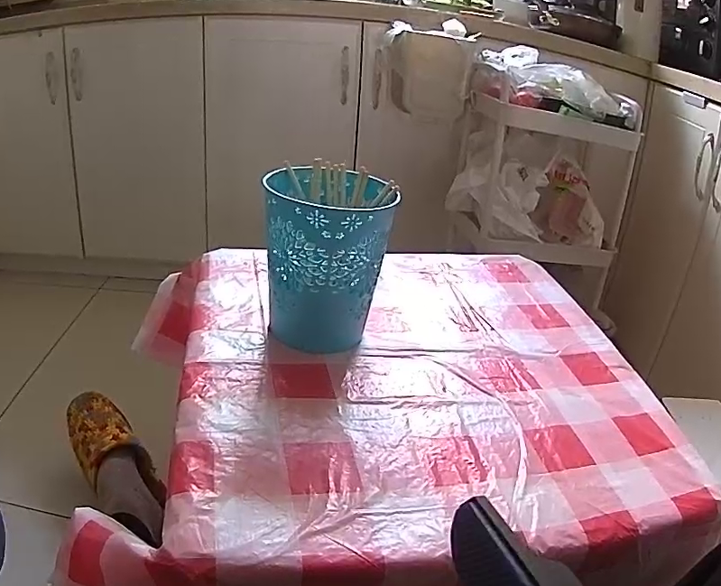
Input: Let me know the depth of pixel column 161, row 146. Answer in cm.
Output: 134.2 cm.
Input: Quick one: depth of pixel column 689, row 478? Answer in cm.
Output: 45.0 cm.
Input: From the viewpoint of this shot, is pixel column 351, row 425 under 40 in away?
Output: Yes.
